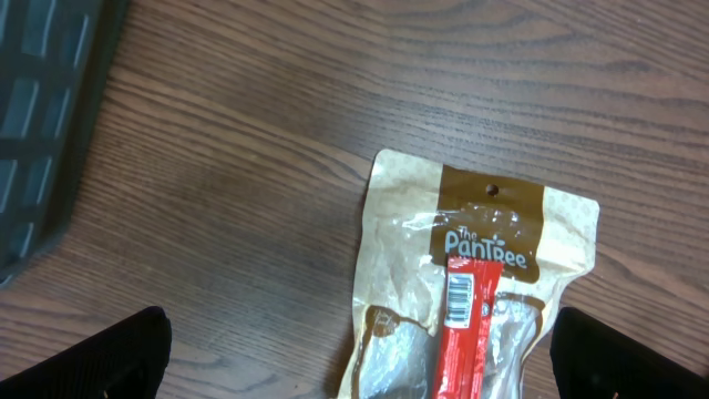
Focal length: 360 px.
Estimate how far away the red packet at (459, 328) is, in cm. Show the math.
True size ≈ 2.8 cm
Endpoints: (444, 327), (489, 332)
Size in pixels = √((489 − 444)² + (332 − 327)²) = 45 px
Depth = focal length × true size ÷ size in pixels = 360 × 2.8 ÷ 45 = 22.4 cm
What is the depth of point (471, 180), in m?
0.23
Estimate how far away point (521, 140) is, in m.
0.23
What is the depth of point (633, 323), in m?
0.25
